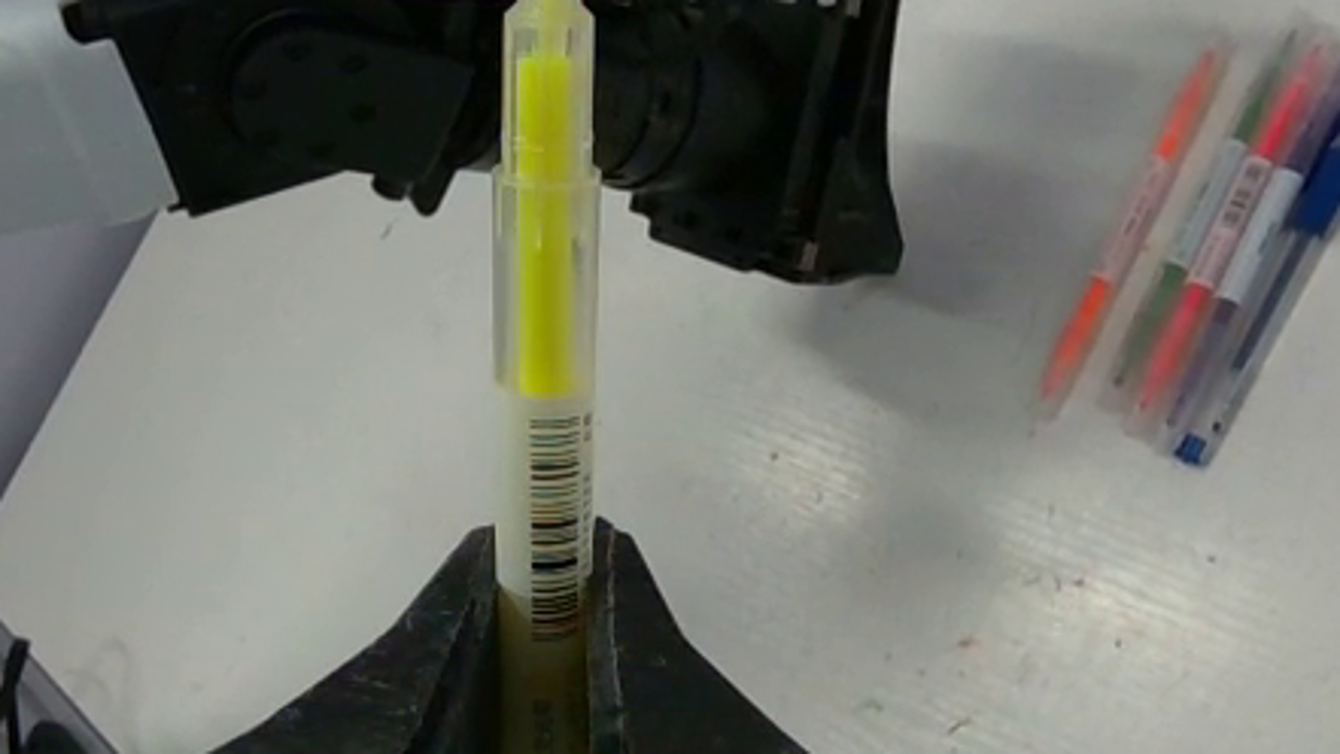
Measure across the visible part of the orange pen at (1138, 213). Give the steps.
Real size ≈ 14.9 cm
Edges: (1042, 411), (1222, 42)
Apparent size = √((1222 - 1042)² + (411 - 42)²) = 411 px
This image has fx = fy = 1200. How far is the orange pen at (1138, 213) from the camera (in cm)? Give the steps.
Depth = focal length · real size / apparent size = 1200 · 14.9 / 411 = 43.5 cm
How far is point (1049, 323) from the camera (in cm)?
42.4
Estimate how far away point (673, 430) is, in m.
0.50
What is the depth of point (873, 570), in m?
0.43
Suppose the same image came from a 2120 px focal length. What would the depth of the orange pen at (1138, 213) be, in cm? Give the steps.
Depth = focal length · real size / apparent size = 2120 · 14.9 / 411 = 76.9 cm
